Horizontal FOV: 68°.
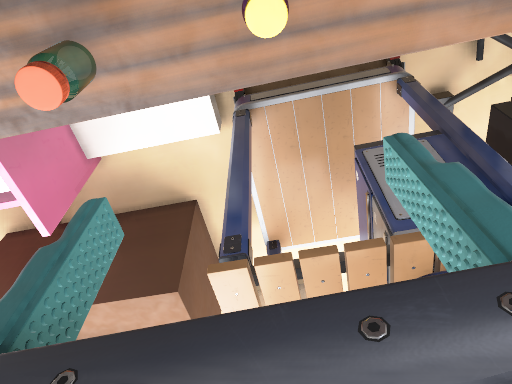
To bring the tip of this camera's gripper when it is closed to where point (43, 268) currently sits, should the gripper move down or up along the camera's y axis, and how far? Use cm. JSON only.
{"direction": "down", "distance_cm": 2.5}

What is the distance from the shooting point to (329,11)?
468 millimetres

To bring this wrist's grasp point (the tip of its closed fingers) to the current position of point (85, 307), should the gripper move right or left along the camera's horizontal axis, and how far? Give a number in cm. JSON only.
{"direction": "left", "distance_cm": 5.1}

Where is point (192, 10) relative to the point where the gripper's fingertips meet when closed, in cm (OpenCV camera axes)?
(-7.4, -22.2, 31.3)

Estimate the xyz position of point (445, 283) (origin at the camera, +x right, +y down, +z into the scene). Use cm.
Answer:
(3.1, 1.5, 6.1)

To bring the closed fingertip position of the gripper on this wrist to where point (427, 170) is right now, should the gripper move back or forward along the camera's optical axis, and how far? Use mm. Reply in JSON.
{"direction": "back", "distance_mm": 38}

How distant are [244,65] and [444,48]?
3.223 ft

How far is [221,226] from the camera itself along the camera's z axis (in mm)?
1616

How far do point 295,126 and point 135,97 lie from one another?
720 millimetres

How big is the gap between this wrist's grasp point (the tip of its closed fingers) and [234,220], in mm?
556

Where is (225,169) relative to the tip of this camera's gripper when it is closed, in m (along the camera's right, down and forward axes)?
(-0.113, -0.085, 1.303)

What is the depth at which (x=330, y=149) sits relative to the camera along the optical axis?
122.9 cm

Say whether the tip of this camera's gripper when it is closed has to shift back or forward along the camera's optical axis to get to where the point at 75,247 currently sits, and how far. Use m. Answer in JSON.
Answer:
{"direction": "back", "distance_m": 0.028}

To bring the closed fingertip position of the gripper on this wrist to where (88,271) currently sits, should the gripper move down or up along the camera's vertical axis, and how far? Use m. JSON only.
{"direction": "down", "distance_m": 0.029}

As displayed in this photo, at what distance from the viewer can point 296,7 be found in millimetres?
465

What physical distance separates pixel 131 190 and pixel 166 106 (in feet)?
1.470

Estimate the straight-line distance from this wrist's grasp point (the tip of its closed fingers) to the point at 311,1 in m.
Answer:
0.392

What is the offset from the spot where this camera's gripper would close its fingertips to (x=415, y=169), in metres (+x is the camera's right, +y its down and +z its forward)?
(0.054, -0.006, -0.035)

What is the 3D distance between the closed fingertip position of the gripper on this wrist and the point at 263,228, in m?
1.272

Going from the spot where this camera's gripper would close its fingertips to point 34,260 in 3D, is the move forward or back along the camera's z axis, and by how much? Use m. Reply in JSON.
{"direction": "back", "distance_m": 0.032}
